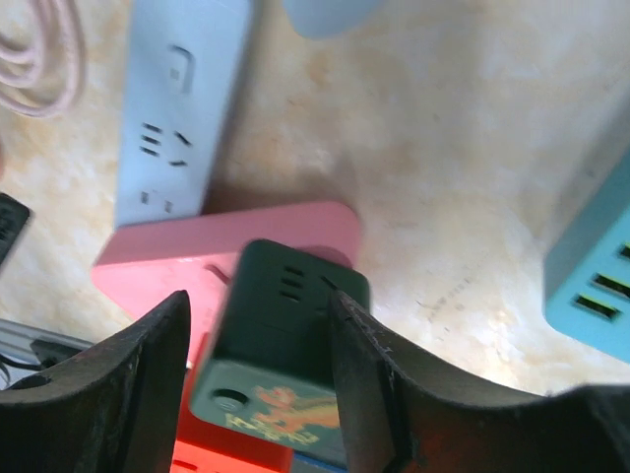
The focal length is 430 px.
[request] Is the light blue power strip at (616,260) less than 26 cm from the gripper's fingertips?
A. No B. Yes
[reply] B. Yes
